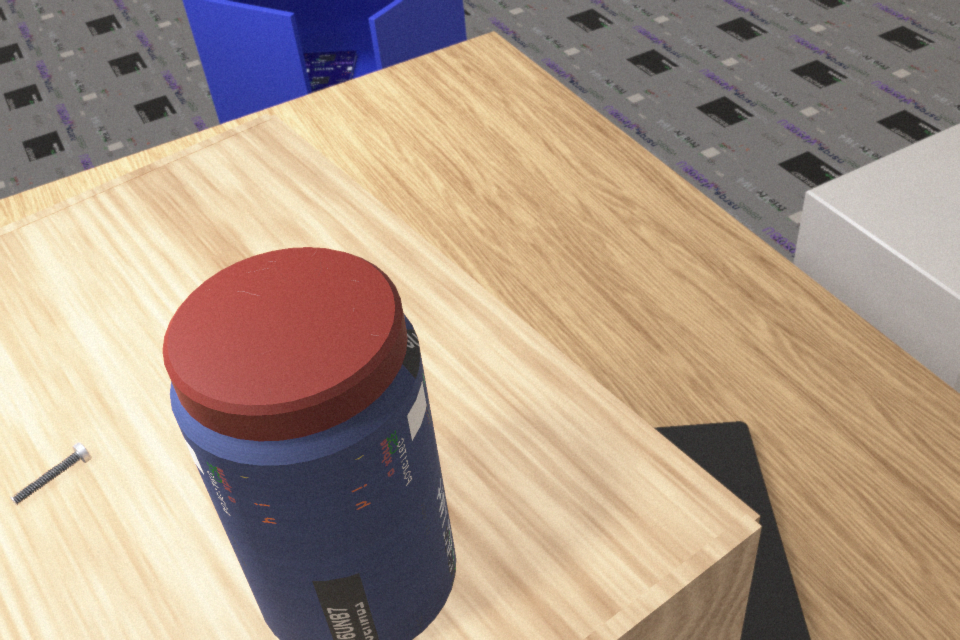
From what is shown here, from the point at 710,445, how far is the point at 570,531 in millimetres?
794

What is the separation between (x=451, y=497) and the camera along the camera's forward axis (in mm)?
419

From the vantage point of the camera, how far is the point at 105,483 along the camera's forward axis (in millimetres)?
440

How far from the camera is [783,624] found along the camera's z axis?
991 mm

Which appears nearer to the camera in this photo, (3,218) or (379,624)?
(379,624)

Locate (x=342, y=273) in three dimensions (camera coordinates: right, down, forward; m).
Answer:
(-0.043, -0.014, 0.312)

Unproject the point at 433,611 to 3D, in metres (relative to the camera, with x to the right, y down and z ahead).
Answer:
(-0.017, 0.107, 0.368)

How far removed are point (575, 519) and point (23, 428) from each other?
0.261m

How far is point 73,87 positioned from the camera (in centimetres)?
375.4

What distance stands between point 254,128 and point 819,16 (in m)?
3.487

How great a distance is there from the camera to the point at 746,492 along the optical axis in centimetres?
110.8

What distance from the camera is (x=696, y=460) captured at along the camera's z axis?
3.759 ft

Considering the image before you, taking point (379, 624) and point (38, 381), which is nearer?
point (379, 624)

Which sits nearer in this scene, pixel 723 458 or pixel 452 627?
pixel 452 627

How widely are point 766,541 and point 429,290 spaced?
685mm

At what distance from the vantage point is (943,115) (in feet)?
10.361

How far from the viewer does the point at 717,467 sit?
1136 millimetres
